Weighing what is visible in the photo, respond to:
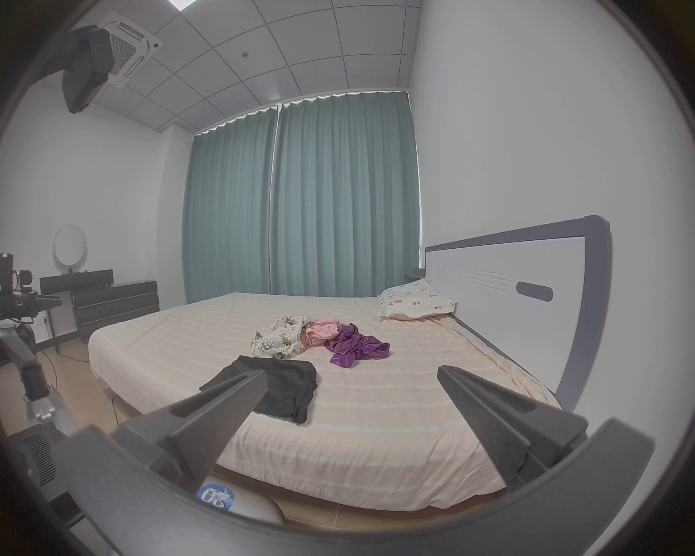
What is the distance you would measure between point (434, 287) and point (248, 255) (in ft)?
6.79

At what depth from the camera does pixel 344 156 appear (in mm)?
1892

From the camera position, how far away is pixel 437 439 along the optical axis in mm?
279

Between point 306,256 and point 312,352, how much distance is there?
1.52 meters

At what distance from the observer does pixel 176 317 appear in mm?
939

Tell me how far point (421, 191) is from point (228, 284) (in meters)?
2.58

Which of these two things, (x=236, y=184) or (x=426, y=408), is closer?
(x=426, y=408)

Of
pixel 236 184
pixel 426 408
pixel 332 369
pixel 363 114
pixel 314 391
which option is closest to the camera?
pixel 426 408

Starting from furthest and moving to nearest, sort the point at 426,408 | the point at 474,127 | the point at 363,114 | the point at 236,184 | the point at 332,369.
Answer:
the point at 236,184, the point at 363,114, the point at 474,127, the point at 332,369, the point at 426,408

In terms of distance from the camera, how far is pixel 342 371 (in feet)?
1.84

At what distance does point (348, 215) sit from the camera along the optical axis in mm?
1970

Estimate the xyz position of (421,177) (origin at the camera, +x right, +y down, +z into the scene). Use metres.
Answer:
(0.762, -1.030, 1.704)

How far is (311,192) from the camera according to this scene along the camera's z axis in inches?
78.08

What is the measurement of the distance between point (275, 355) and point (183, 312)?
103.1cm

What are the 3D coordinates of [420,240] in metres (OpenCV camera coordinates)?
(0.774, -0.396, 1.882)

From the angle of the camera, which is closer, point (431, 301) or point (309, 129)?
point (431, 301)

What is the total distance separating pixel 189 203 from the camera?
218.2cm

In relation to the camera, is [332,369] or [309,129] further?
[309,129]

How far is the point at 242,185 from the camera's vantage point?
2.06m

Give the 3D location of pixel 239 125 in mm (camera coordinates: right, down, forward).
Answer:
(-1528, -2170, 1977)

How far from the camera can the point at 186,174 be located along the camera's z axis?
84.32 inches

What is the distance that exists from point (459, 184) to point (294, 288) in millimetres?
1876

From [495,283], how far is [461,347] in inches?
11.29
